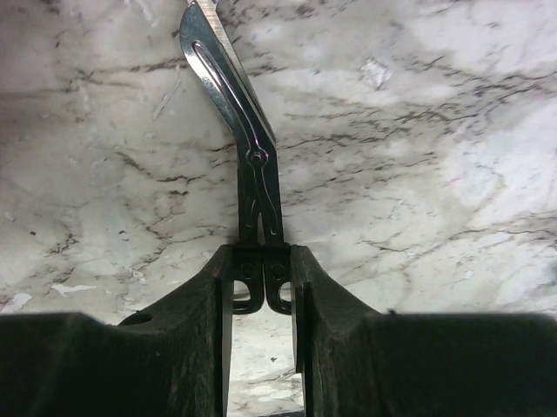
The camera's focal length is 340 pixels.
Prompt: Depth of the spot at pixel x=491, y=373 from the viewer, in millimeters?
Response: 31 millimeters

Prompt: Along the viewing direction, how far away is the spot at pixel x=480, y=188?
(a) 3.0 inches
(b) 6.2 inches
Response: (b)

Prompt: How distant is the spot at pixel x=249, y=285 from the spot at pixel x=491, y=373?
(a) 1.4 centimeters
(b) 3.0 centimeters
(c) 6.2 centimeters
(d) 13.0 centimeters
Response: (d)

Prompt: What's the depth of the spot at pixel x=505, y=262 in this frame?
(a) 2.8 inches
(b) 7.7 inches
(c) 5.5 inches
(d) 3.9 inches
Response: (b)

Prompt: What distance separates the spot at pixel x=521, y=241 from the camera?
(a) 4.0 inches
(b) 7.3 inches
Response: (b)

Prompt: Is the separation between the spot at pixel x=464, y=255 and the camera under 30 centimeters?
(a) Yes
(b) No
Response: (a)

